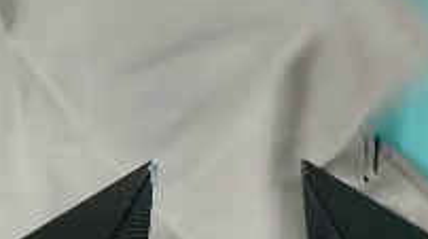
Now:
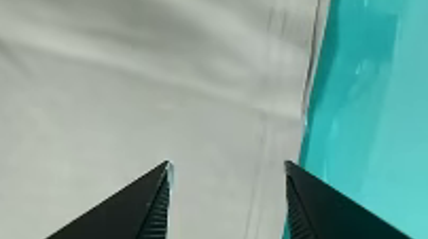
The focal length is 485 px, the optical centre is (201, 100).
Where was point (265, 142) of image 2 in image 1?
hidden
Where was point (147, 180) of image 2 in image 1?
on the gripper
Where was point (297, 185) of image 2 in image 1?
on the gripper
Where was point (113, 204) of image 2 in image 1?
on the gripper
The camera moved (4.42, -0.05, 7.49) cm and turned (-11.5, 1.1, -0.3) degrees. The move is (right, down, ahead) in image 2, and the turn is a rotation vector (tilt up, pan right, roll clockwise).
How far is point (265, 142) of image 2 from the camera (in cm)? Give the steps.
In image 1: hidden, so can't triangulate
Estimated depth ≈ 27.5 cm
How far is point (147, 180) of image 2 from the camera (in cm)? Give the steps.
In image 1: it moves with the camera, so can't triangulate
Estimated depth ≈ 14.7 cm
